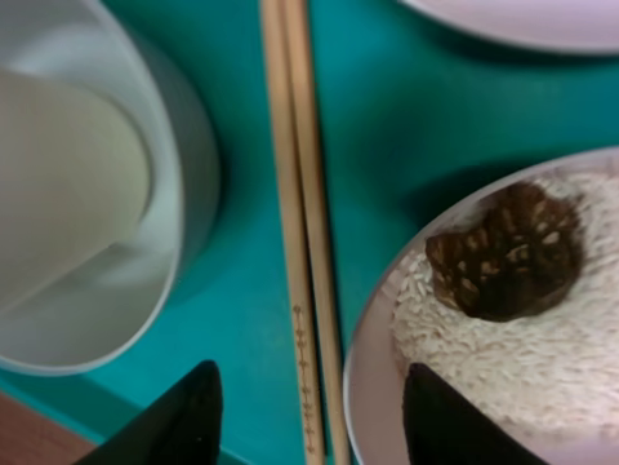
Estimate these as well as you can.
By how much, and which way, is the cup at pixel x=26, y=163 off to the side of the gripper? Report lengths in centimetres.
6.5 to the left

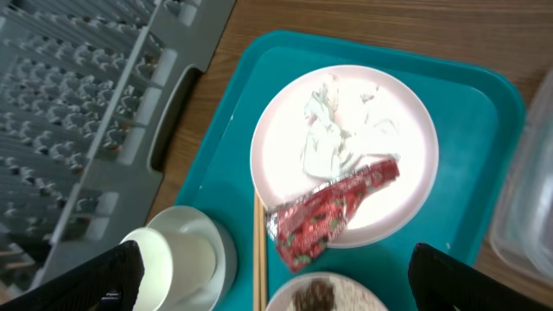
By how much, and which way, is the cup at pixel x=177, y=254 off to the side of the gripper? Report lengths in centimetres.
8.8 to the left

